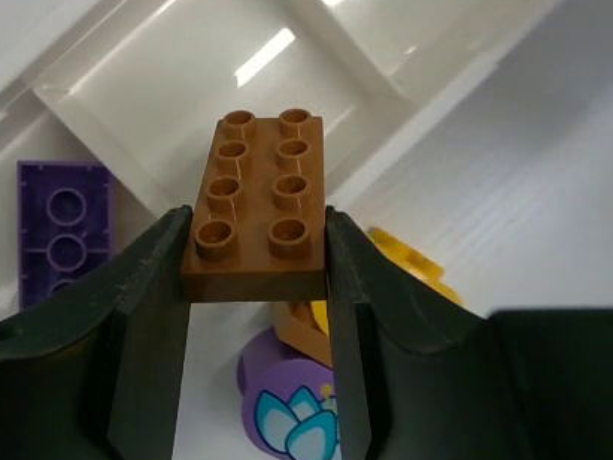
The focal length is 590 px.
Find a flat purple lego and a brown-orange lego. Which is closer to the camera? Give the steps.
Flat purple lego: at (64, 227), depth: about 19.8 cm
Brown-orange lego: at (258, 205), depth: about 14.0 cm
Compare the depths: 14.0 < 19.8
Closer: brown-orange lego
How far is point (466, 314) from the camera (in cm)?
8.0
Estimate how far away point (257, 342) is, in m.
0.23
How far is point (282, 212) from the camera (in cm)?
13.8
